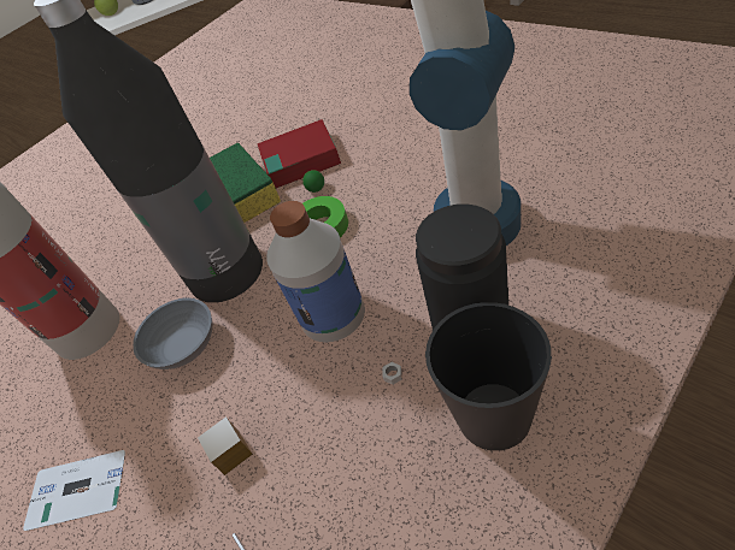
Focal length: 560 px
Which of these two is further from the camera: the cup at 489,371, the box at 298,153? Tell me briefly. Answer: The box, by depth.
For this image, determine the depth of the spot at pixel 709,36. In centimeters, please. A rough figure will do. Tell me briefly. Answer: Estimated at 220 cm.
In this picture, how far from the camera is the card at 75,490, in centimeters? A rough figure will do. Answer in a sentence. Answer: That's 49 cm.
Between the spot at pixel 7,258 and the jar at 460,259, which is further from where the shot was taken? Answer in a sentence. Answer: The more distant is the spot at pixel 7,258.
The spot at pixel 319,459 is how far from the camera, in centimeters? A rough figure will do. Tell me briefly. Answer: 46 cm or so.
